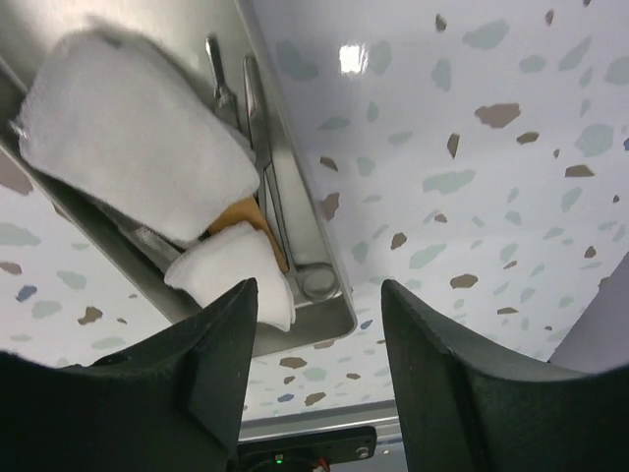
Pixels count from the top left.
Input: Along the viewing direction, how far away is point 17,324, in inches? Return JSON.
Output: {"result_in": 8.7}
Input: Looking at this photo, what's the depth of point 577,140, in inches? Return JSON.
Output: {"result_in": 7.3}
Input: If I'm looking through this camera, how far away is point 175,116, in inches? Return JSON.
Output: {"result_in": 5.5}
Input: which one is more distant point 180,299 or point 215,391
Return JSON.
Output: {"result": "point 180,299"}
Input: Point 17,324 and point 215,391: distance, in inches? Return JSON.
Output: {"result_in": 7.8}
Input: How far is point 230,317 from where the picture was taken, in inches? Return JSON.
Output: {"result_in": 4.3}
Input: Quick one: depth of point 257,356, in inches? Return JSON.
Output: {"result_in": 9.0}
